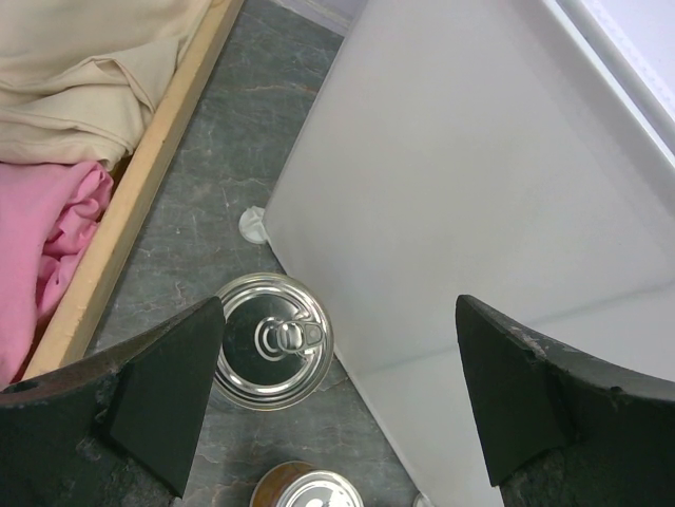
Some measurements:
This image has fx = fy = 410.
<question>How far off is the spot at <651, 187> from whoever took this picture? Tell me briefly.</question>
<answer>Looks like 0.129 m.</answer>
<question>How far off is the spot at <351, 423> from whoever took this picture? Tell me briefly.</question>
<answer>Looks like 0.365 m.</answer>
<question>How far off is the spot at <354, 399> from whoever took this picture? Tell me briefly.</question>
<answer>Looks like 0.373 m.</answer>
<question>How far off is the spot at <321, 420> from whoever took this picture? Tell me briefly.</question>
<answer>Looks like 0.355 m.</answer>
